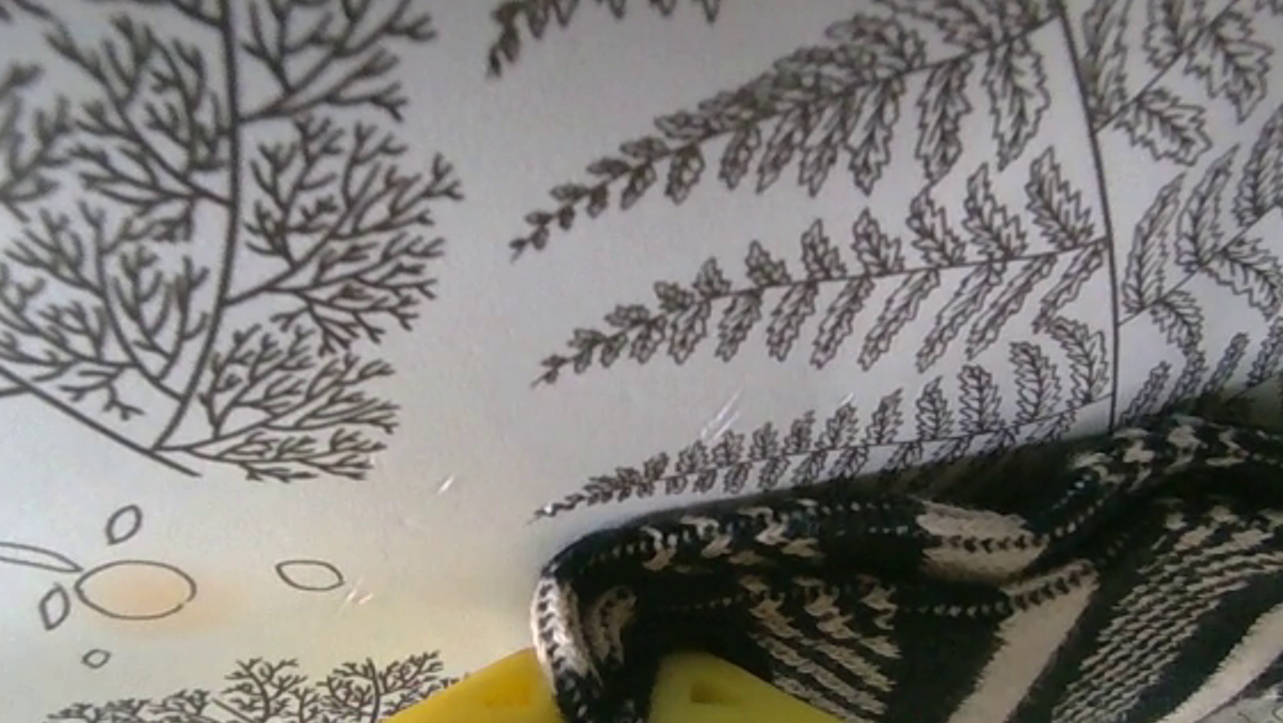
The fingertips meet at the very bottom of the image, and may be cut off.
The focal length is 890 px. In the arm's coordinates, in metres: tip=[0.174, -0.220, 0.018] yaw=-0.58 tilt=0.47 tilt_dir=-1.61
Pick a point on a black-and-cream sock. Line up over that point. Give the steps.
Black-and-cream sock: pixel (936, 575)
Where the gripper would land: (598, 630)
Offset right in the image ≈ 0.033 m
Offset up in the image ≈ 0.012 m
Image right, in the arm's axes = (cos(yaw), sin(yaw)) = (cos(-0.58), sin(-0.58)) = (0.836, -0.548)
Image up, in the arm's axes = (-sin(yaw), cos(yaw)) = (0.548, 0.836)
Move = offset right × image right + offset up × image up = 0.033 × (0.836, -0.548) + 0.012 × (0.548, 0.836) = (0.034, -0.008) m
Goal = tip + move = (0.174, -0.220) + (0.034, -0.008) = (0.208, -0.228) m
Length of the move = √(0.034² + (-0.008)²) = 0.035 m
Lined up before the move (within 0.02 m)? 0.035 ≥ 0.02, so no
